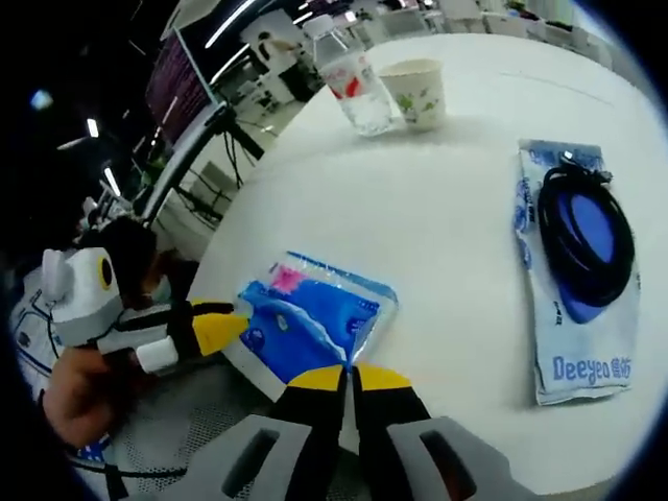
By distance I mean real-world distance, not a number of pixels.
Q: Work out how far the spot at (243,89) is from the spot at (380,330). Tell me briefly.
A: My estimate is 452.5 centimeters.
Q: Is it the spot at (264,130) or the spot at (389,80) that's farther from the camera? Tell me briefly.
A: The spot at (264,130), I'd say.
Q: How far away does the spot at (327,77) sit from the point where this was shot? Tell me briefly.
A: Roughly 19.1 centimeters.
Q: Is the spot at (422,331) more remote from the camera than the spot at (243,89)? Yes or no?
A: No
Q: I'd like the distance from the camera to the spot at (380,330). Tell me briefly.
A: It's about 15.4 centimeters away.
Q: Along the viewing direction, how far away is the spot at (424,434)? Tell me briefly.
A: 5.2 centimeters.
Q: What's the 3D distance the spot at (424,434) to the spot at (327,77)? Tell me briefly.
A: About 30.6 centimeters.
